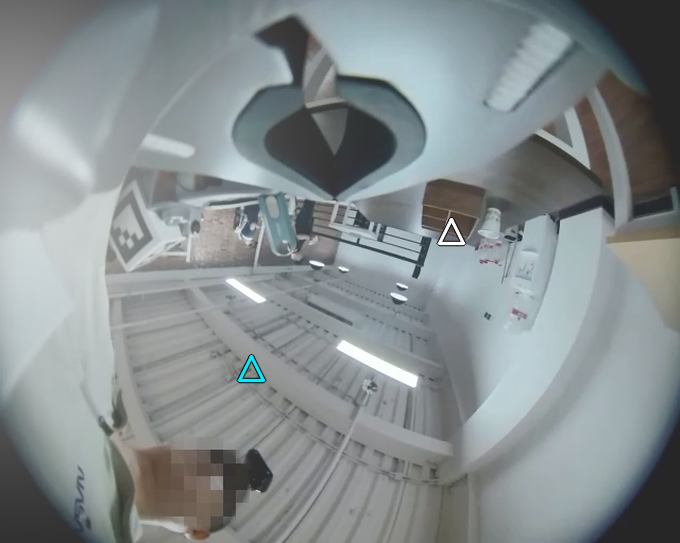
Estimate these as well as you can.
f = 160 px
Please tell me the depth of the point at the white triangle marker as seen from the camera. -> Roughly 1.8ft.
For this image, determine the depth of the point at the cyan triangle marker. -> Roughly 6.5ft.
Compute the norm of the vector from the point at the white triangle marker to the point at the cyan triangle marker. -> Roughly 8.9ft.
